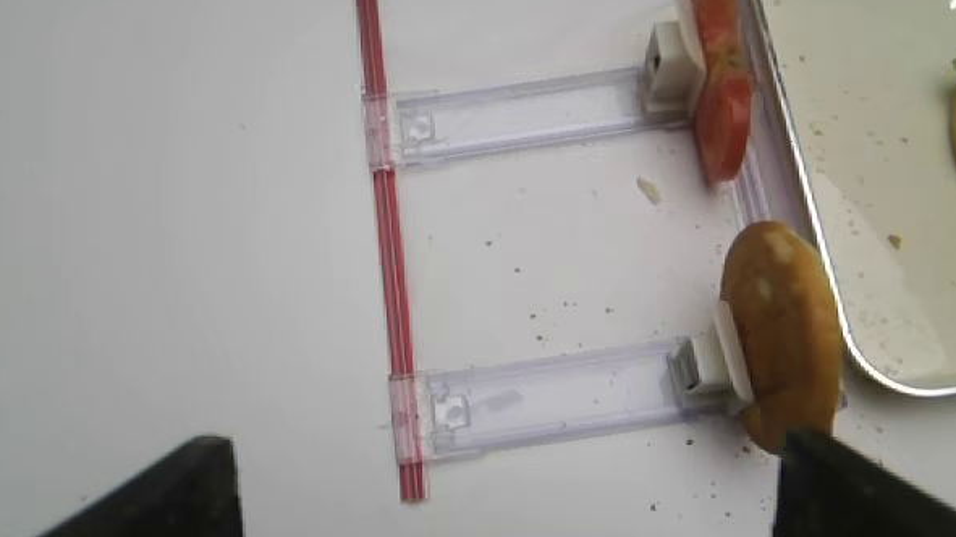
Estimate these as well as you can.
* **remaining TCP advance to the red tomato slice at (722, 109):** 23.1 cm
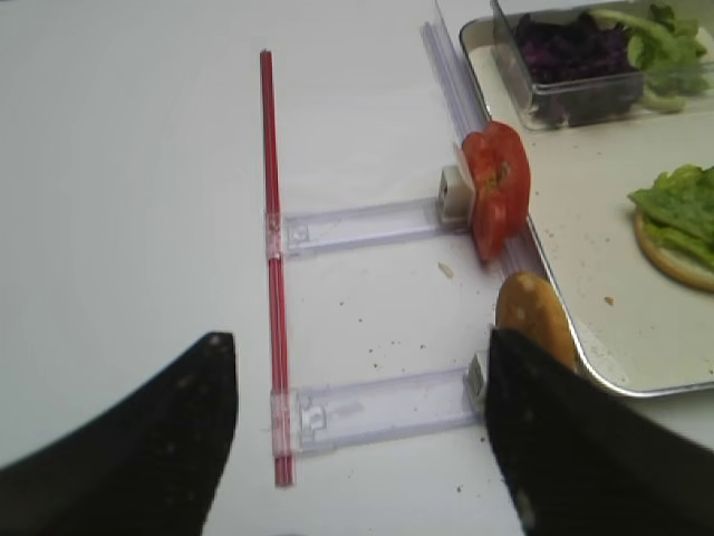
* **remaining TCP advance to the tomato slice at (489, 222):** 23.6 cm
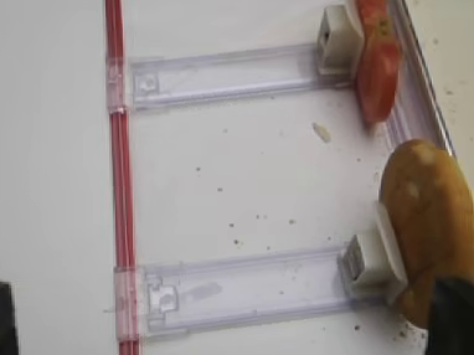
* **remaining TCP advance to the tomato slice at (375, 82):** 22.6 cm
